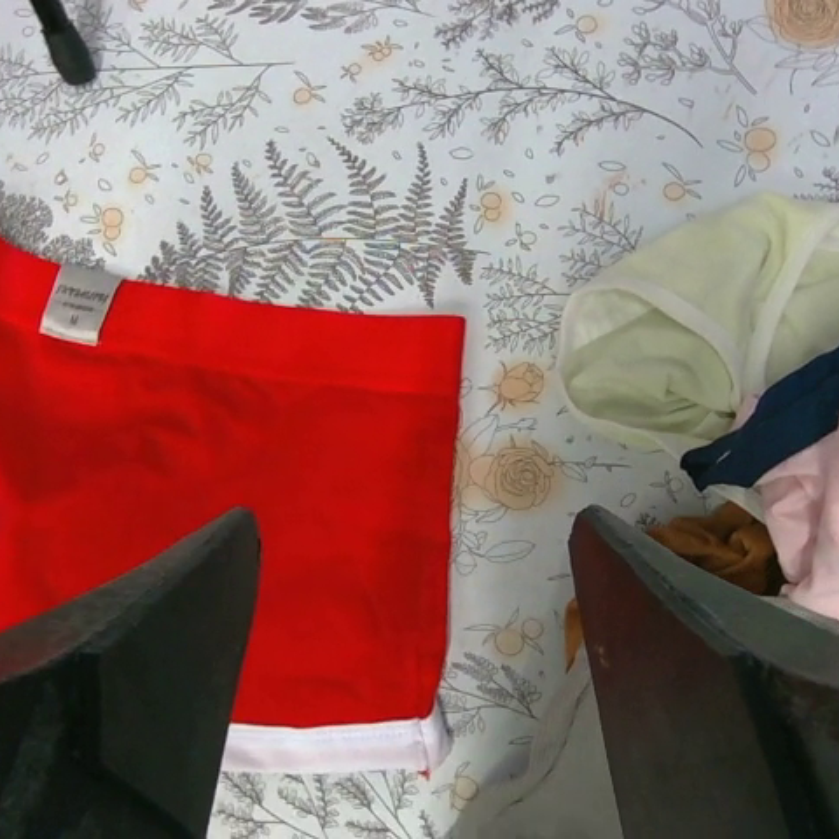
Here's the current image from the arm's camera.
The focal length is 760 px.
Q: Assuming camera axes x right, y down, z forward, what's the position vector of the white label with respect to the gripper fingertips, in cm?
A: -15.5, -8.3, 20.4
